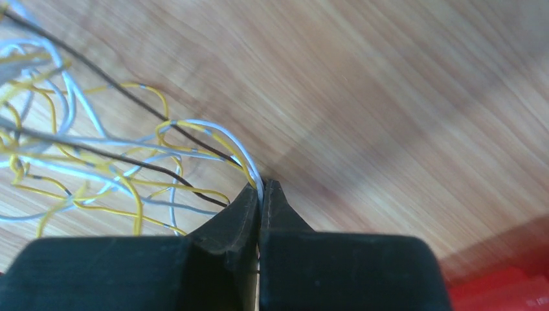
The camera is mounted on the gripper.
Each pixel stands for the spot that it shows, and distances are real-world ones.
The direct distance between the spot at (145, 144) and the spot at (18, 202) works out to 11.8 centimetres.
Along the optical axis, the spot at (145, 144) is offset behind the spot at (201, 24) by 3.3 centimetres.
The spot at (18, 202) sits 18.3 centimetres from the camera.
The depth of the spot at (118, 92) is 12.9 centimetres.
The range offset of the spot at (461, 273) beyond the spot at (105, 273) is 13.9 centimetres.
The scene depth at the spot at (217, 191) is 15.6 centimetres.
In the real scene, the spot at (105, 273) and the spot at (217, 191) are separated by 12.6 centimetres, point to point.
